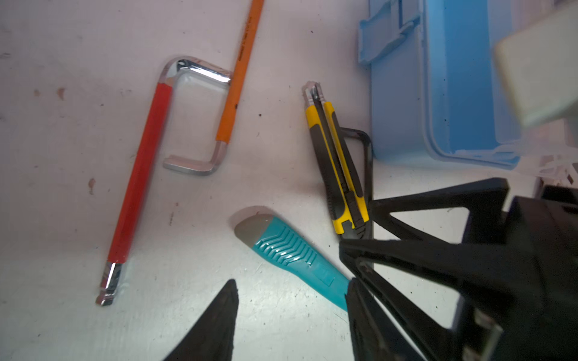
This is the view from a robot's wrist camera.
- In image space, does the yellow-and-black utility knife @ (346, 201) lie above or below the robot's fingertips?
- above
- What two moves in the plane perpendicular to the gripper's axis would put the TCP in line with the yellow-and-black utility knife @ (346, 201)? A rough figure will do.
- 2 inches right / 1 inch down
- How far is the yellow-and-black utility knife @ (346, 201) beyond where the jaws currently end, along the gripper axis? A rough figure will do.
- 4 inches
